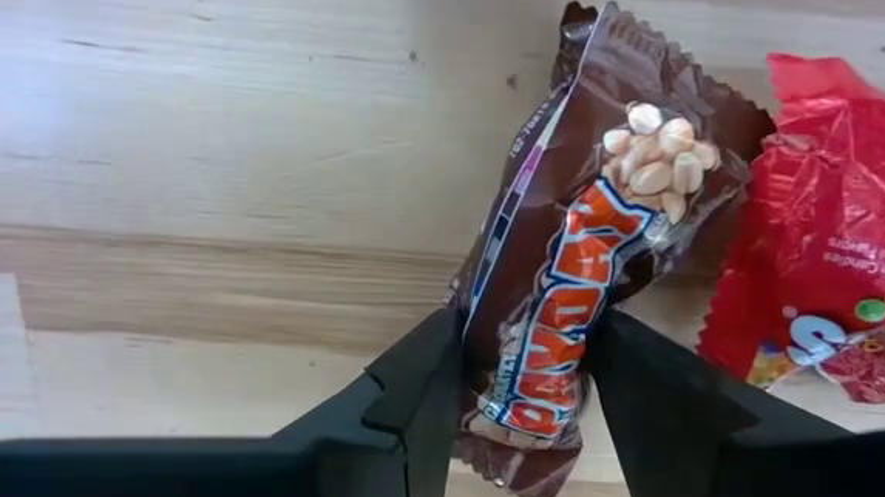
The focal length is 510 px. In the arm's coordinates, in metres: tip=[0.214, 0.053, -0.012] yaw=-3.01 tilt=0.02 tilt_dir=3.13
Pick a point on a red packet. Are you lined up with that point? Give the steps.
Red packet: pixel (857, 269)
Going straight down, the gripper lands at: (539, 334)
Gap right in the image ≈ 0.050 m
Gap up in the image ≈ 0.024 m
Image right, in the arm's axes = (cos(yaw), sin(yaw)) = (cos(-3.01), sin(-3.01)) = (-0.991, -0.131)
Image up, in the arm's axes = (-sin(yaw), cos(yaw)) = (0.131, -0.991)
Move = gap right · image right + gap up · image up = 0.050 · (-0.991, -0.131) + 0.024 · (0.131, -0.991) = (-0.046, -0.030) m
Target = tip + move = (0.214, 0.053) + (-0.046, -0.030) = (0.168, 0.023) m
Distance to move = √((-0.046)² + (-0.030)²) = 0.055 m
Lined up (within 0.02 m)? 0.055 ≥ 0.02, so no
